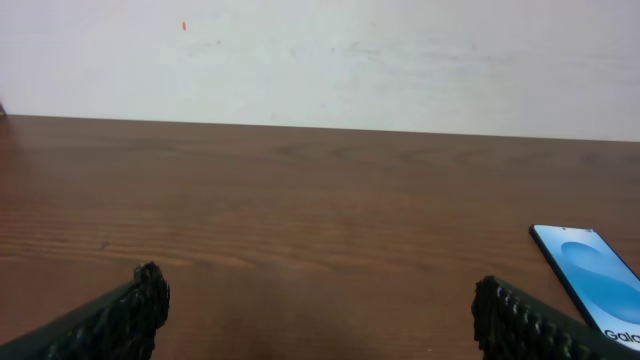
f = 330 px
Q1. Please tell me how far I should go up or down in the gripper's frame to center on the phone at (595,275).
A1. Shift 15.1 cm down.

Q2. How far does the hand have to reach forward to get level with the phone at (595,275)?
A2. Approx. 17.3 cm.

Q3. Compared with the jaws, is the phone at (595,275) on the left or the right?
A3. Right for the phone at (595,275).

